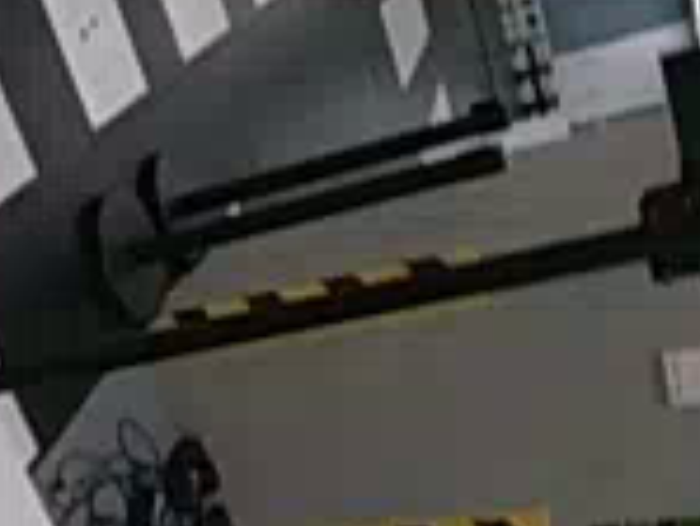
How far from the point at [429, 110] is the point at [49, 481]?
a. 6.0m
b. 0.7m
c. 3.0m
d. 1.5m
Answer: a. 6.0m
How far from the point at [462, 500] is the point at [429, 279]?
a. 3.3m
b. 1.1m
c. 2.3m
d. 1.6m
Answer: b. 1.1m
How far from the point at [552, 77] is the point at [350, 514]?
a. 6.2m
b. 13.4m
Answer: b. 13.4m
In this photo, does the point at [552, 77] lie less than 6m from the point the shot was taken from?
a. Yes
b. No
Answer: b. No
Range to the point at [429, 110]?
a. 7.7m
b. 3.5m
Answer: a. 7.7m
